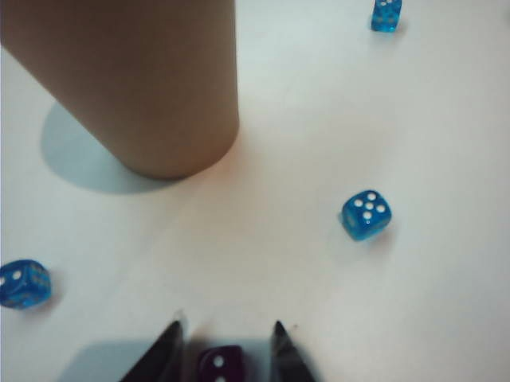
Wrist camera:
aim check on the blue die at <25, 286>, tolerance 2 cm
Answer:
No.
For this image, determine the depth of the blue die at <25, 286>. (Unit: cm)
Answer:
11 cm.
